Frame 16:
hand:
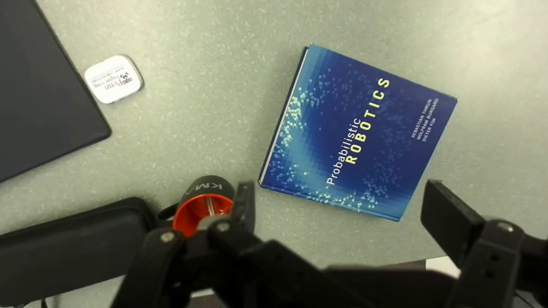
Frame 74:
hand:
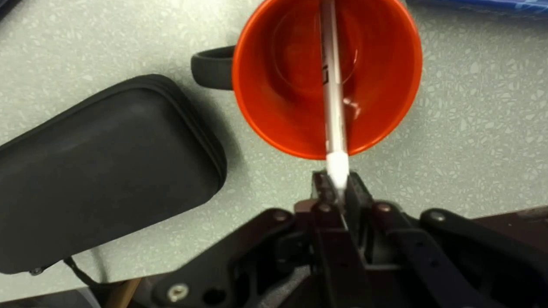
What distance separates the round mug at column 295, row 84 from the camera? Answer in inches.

~9.0 inches.

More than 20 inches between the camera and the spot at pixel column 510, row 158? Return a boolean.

False

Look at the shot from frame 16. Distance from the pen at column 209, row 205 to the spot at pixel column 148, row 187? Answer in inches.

~3.9 inches.

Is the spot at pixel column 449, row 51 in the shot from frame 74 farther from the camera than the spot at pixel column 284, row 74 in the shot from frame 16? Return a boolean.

False

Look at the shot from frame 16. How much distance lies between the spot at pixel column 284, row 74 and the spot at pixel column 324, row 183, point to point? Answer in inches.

~6.6 inches.

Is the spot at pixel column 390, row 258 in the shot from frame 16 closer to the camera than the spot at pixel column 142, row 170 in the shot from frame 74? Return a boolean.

False

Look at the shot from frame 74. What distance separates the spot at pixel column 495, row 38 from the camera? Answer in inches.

~8.5 inches.

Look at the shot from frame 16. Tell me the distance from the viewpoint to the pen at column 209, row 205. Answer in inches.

~17.7 inches.

